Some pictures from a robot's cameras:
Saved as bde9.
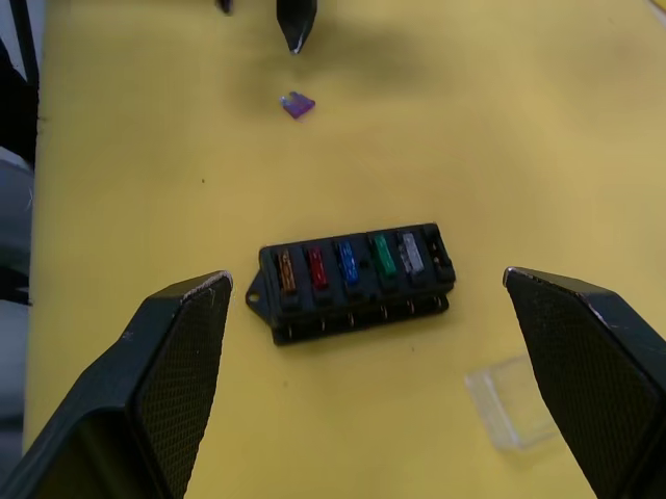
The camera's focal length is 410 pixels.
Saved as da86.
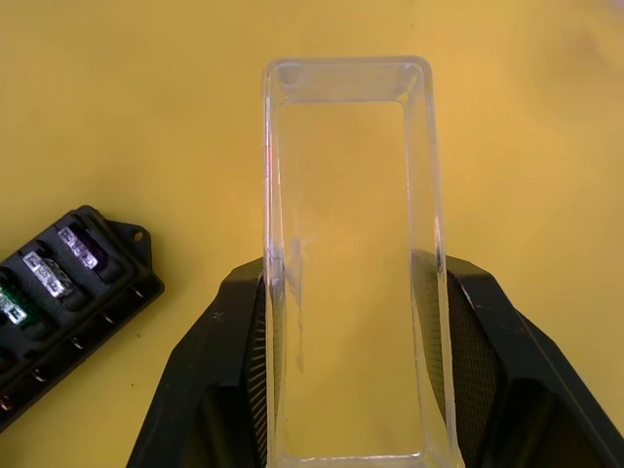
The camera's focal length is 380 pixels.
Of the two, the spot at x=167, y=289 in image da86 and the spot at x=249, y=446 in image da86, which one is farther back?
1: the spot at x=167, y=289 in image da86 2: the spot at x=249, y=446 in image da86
1
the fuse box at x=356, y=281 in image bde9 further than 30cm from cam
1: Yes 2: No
2
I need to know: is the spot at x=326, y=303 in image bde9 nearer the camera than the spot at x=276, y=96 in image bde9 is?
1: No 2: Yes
2
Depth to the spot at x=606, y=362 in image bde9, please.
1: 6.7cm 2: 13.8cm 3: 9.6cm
1
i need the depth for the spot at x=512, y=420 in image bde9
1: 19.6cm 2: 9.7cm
1
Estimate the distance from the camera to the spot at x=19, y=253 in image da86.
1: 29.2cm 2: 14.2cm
2
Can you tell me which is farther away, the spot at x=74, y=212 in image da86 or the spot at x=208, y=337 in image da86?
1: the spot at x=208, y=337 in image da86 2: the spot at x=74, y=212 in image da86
2
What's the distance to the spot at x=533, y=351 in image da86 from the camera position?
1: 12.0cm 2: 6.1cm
2
